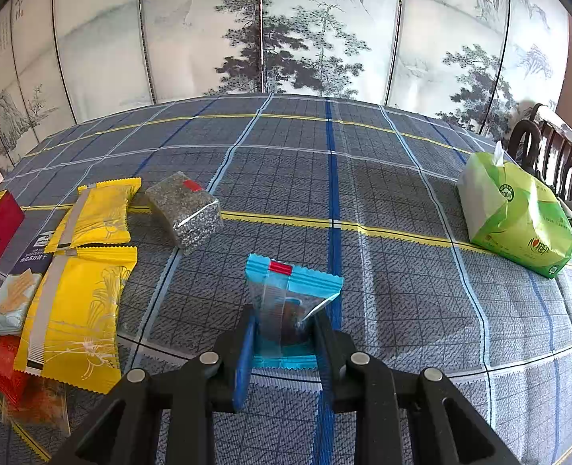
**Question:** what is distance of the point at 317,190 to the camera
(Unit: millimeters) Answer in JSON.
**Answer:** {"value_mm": 203}

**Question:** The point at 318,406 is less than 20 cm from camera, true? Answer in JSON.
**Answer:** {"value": true}

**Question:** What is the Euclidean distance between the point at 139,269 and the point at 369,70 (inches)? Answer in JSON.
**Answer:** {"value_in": 38.1}

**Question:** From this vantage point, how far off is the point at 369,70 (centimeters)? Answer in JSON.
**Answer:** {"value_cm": 73.9}

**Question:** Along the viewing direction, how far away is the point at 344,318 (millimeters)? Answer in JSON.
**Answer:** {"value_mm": 124}

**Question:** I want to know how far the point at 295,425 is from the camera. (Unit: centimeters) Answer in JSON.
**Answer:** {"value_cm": 8.5}

